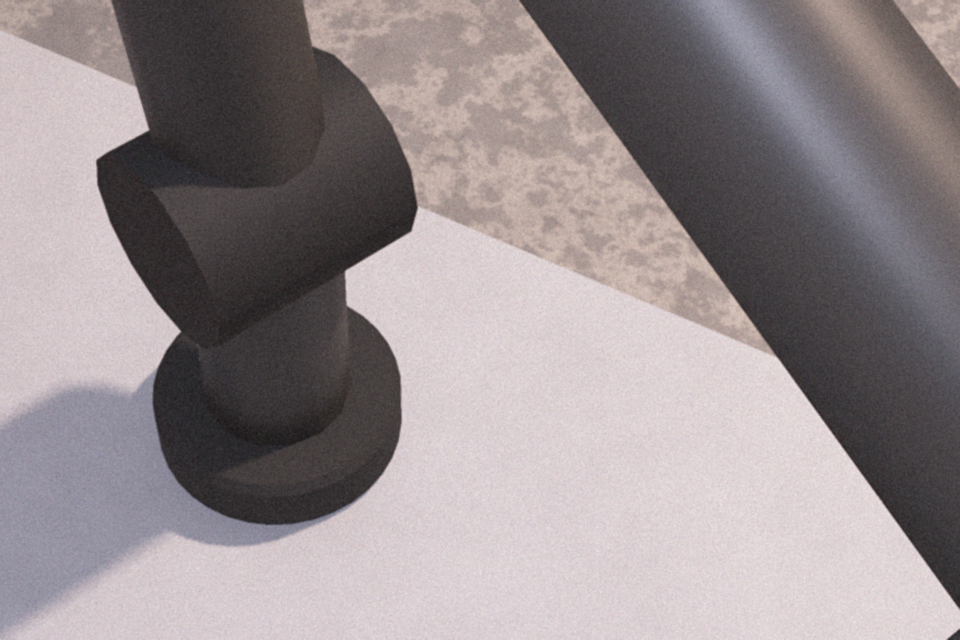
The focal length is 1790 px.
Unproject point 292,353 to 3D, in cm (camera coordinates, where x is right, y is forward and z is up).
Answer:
(-8.4, 80.0, -1.5)

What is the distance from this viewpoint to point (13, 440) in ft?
2.937

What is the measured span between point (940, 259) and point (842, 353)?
30 mm

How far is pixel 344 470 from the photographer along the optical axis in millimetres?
853

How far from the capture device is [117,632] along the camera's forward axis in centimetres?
83.6

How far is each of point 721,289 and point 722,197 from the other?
1539 millimetres

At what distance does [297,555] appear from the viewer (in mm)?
863

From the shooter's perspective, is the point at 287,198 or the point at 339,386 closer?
the point at 287,198

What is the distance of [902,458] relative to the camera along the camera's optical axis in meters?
0.400

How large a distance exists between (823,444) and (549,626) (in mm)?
176

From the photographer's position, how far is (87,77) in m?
1.041

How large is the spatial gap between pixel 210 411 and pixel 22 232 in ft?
0.605

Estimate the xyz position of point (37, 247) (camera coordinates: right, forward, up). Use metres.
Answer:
(-0.239, 0.967, 0.039)

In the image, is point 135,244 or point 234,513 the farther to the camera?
point 234,513

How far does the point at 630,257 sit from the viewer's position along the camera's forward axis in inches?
76.91

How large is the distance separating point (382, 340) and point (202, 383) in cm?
9.2

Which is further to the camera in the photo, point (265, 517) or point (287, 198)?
point (265, 517)

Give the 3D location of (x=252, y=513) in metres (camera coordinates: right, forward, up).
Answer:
(-0.109, 0.860, -0.093)

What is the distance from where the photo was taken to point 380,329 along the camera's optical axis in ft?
3.093

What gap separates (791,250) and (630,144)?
0.051m

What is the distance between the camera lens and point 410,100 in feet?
6.820
